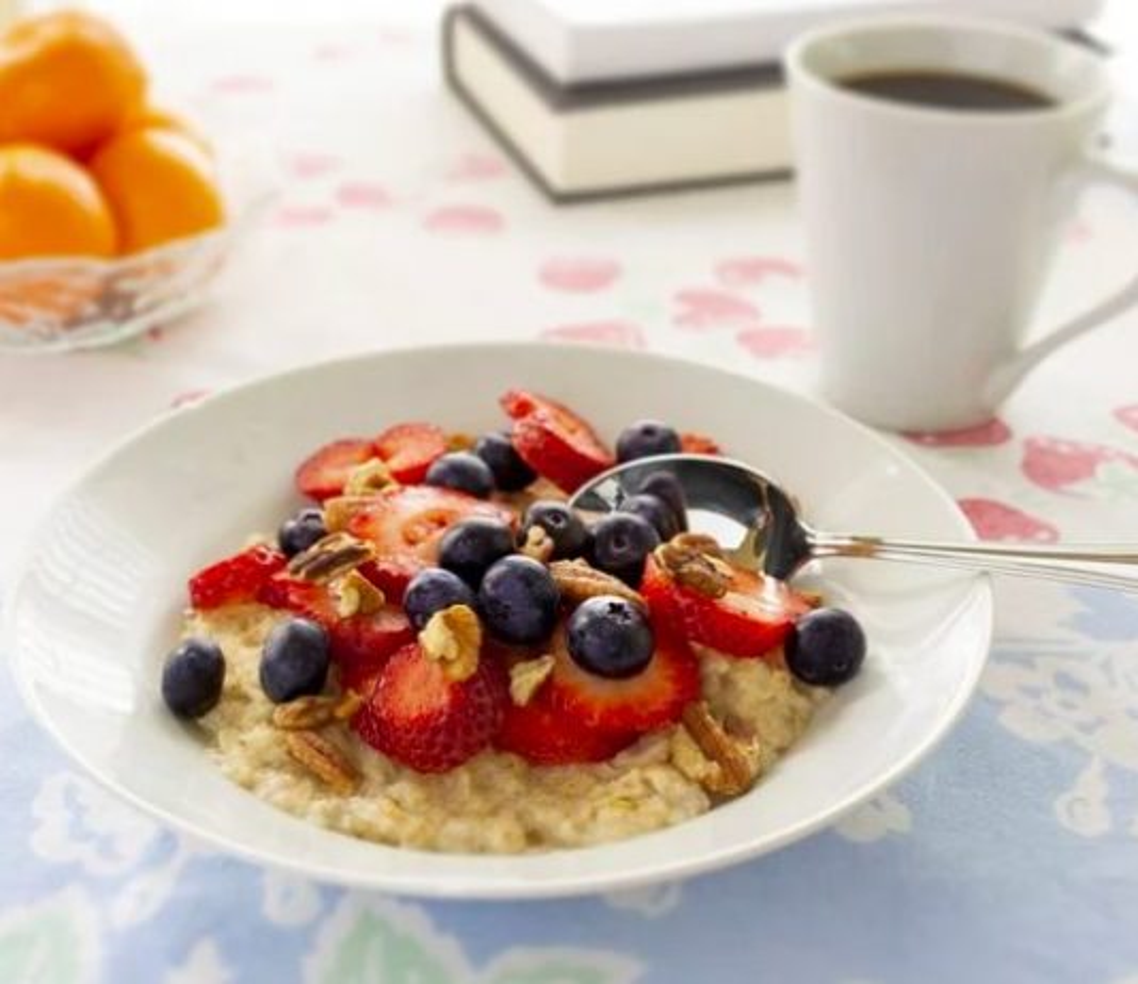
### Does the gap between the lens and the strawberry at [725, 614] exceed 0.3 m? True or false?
True

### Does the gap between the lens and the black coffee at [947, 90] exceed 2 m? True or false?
False

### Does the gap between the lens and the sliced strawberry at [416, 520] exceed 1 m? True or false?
False

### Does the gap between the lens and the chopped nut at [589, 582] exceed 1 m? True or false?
False

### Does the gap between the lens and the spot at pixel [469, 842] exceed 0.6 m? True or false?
False

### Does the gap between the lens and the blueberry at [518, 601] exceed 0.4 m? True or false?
True

